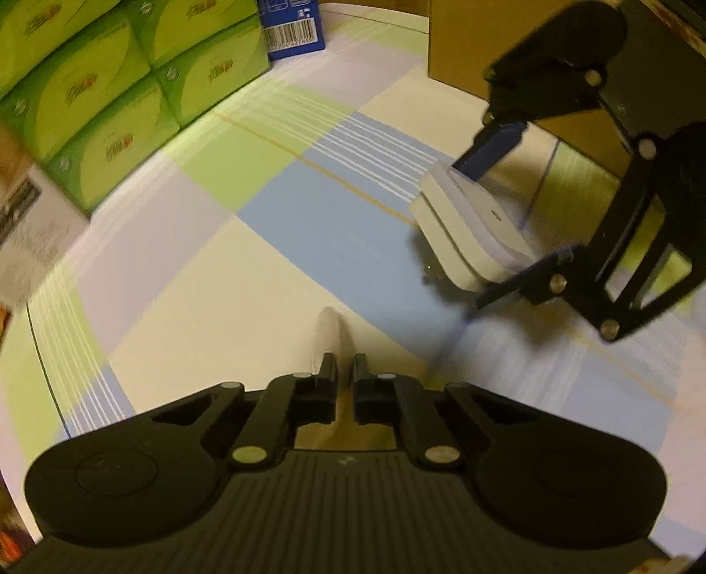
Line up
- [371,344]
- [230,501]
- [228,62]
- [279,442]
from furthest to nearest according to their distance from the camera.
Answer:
1. [228,62]
2. [371,344]
3. [279,442]
4. [230,501]

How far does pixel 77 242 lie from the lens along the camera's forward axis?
0.784 feet

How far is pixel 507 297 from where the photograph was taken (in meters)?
0.182

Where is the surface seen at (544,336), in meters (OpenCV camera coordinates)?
(0.117, 0.033, 0.169)

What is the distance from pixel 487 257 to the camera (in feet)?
0.398

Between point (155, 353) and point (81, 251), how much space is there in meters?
0.151

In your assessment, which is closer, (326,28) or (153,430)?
(153,430)

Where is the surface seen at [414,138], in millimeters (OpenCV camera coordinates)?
(55, -116, 248)

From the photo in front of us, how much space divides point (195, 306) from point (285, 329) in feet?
0.211

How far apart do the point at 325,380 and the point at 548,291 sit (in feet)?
0.304

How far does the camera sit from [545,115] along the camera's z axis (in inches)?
4.74

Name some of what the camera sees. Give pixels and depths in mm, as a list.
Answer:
- checked tablecloth [274, 247]: 212 mm
- brown cardboard box [467, 48]: 232 mm

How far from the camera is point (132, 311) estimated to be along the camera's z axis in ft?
0.655

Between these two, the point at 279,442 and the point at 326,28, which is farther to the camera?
the point at 326,28

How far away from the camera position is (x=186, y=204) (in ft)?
0.783

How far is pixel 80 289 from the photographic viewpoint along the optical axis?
0.213 m

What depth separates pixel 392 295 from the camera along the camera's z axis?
19.0cm

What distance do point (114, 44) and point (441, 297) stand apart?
324 millimetres
